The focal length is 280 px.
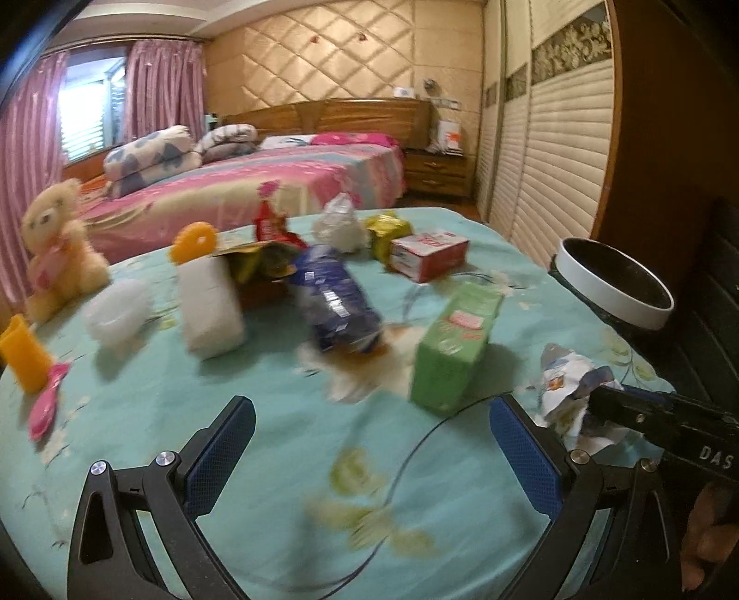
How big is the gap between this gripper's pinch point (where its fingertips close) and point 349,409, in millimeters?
54

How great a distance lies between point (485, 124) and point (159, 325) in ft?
7.754

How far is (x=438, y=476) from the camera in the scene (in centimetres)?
14.1

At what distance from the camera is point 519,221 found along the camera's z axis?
1070 mm

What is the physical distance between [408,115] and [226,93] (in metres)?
1.932

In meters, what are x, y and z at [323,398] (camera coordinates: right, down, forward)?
(-0.032, 0.052, 0.184)

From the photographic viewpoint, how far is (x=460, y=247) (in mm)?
320

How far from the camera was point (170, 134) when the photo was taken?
1.083 meters

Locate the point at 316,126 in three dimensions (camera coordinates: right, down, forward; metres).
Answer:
(-0.486, -1.671, 2.096)

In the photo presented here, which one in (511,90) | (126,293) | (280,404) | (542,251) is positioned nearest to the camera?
(280,404)

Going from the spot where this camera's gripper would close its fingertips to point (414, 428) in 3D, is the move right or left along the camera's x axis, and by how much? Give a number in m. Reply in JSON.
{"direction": "right", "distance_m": 0.025}

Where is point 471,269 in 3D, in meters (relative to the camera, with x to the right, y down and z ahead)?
(0.115, -0.057, 0.324)

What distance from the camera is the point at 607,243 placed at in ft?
1.479

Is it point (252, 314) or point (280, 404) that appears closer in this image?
point (280, 404)

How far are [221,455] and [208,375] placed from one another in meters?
0.140

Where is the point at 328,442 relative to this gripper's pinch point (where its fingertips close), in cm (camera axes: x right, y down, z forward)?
(-2.5, 3.7, 2.7)

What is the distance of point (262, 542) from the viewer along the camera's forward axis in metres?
0.104

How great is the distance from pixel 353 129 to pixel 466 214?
1188mm

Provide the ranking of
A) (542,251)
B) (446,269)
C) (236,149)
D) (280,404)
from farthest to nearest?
(236,149) > (542,251) > (446,269) > (280,404)

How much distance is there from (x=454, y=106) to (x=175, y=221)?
7.477 ft

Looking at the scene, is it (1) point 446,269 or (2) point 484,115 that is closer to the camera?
(1) point 446,269

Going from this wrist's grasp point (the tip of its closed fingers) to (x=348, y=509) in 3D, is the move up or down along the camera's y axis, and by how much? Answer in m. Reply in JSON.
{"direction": "down", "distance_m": 0.061}

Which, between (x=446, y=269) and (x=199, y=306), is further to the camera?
(x=446, y=269)

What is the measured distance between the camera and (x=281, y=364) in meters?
0.207

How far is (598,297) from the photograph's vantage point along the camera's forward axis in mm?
262

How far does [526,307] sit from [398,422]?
0.187 m

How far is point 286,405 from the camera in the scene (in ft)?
0.582
